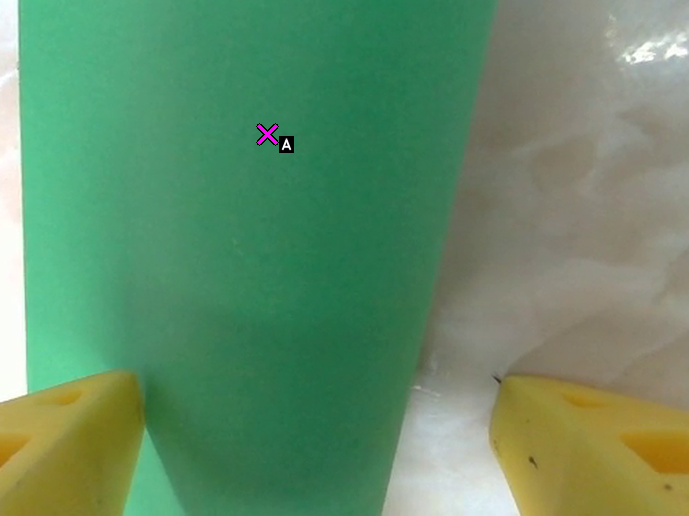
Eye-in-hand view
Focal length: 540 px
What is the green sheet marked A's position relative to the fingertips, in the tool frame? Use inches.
My fingers reach the green sheet marked A once I move 0.3 inches left, 1.9 inches up and 0.1 inches forward.
